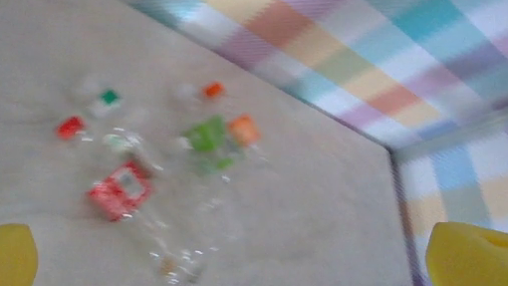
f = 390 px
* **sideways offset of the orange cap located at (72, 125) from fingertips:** left 17.8 cm
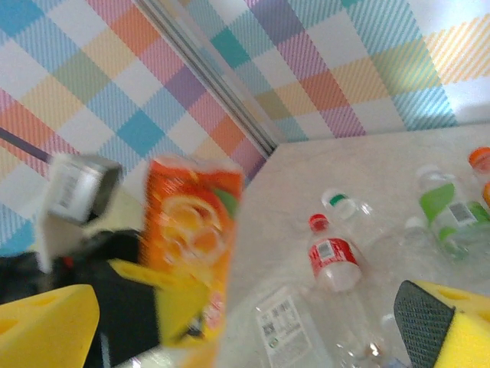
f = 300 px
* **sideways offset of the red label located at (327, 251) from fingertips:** right 11.6 cm
